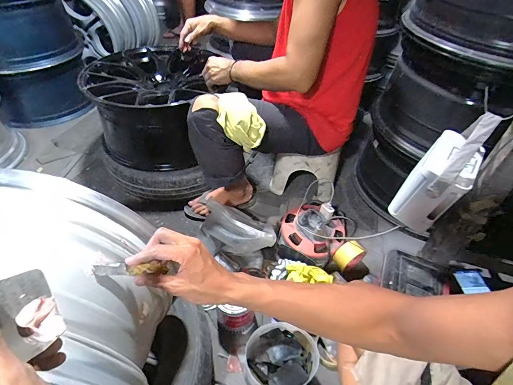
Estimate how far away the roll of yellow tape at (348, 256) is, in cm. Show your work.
Edge pixels: (335, 266), (360, 244)
True span ≈ 10.4 cm
Span in the image = √((360 - 335)² + (266 - 244)²) = 33 px
Focal length ≈ 300 px
Depth = focal length × true span / span in the image = 300 × 10.4 / 33 = 94.5 cm
